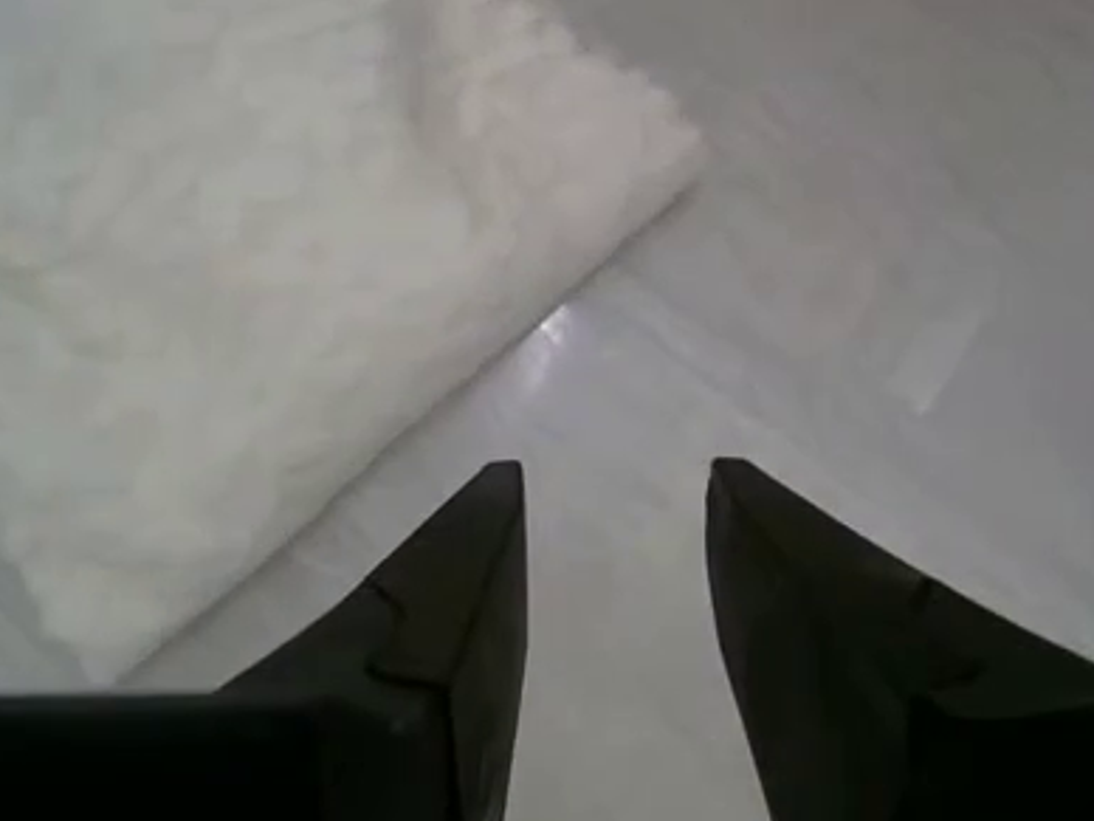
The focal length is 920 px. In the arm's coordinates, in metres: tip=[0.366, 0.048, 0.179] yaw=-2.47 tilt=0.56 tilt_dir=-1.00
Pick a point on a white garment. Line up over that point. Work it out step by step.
White garment: pixel (173, 150)
Going straight down, the gripper lands at: (521, 519)
Gap right in the picture ~ -0.102 m
Gap up in the picture ~ 0.103 m
Picture right, in the arm's axes = (cos(yaw), sin(yaw)) = (cos(-2.47), sin(-2.47)) = (-0.783, -0.622)
Picture up, in the arm's axes = (-sin(yaw), cos(yaw)) = (0.622, -0.783)
Move = gap right * picture right + gap up * picture up = -0.102 * (-0.783, -0.622) + 0.103 * (0.622, -0.783) = (0.144, -0.017) m
New position = tip + move = (0.366, 0.048) + (0.144, -0.017) = (0.510, 0.031) m
Length of the move = sqrt(0.144**2 + (-0.017)**2) = 0.145 m
Lined up to begin with (within 0.02 m)? 0.145 >= 0.02, so no
